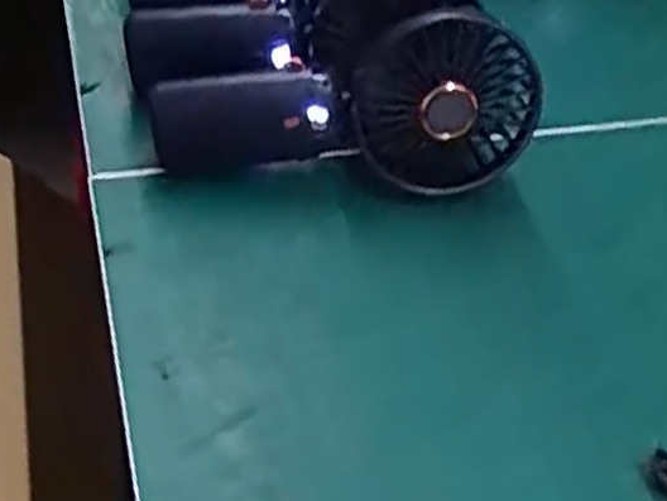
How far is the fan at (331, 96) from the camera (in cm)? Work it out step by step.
Endpoints: (137, 96), (542, 96)
True span ≈ 20.7 cm
Span in pixels = 542 - 137 = 405 px
Focal length ≈ 1000 px
Depth = focal length * true span / span in pixels = 1000 * 20.7 / 405 = 51.1 cm
